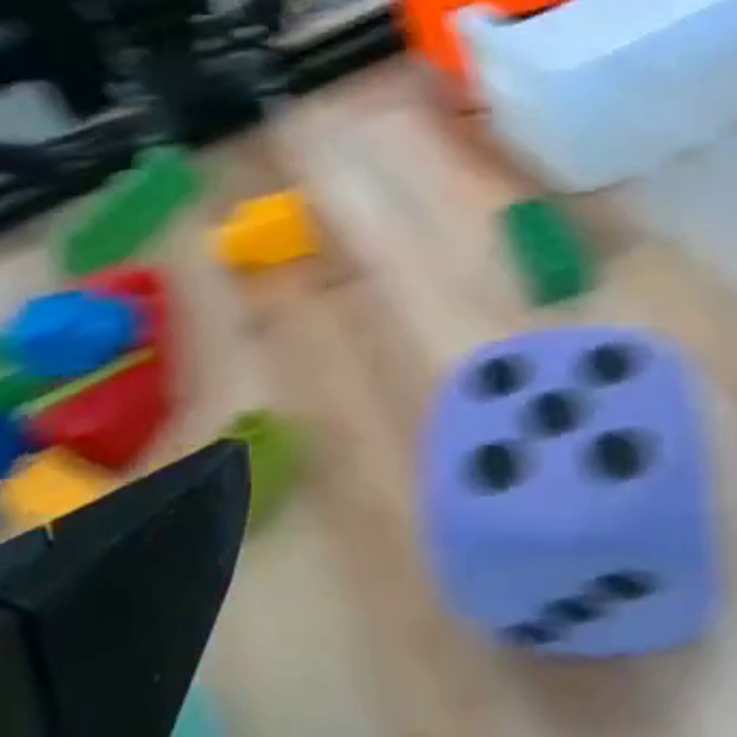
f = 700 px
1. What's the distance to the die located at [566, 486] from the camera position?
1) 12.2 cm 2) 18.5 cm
2)
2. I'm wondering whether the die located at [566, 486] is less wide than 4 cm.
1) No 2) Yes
1)
